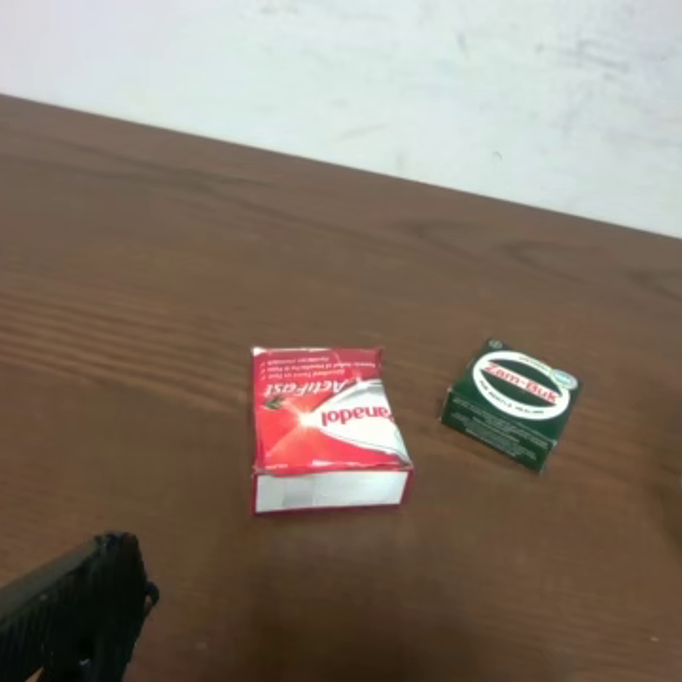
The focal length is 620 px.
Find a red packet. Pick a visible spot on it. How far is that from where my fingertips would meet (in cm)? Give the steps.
Where the fingertips would meet: pixel (417, 560), depth ≈ 9.5 cm
Red packet: pixel (332, 461), depth ≈ 26.7 cm
Ahead = object depth - fingertip depth = 26.7 - 9.5 = 17.2 cm
Right of the fingertips ≈ -3.8 cm
Down from the fingertips ≈ 1.8 cm
Straight-line distance = √(ahead² + right² + down²) = √(17.2² + (-3.8)² + 1.8²) = 17.7 cm
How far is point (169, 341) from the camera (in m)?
0.358
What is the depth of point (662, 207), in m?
0.591
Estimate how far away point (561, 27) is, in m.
0.508
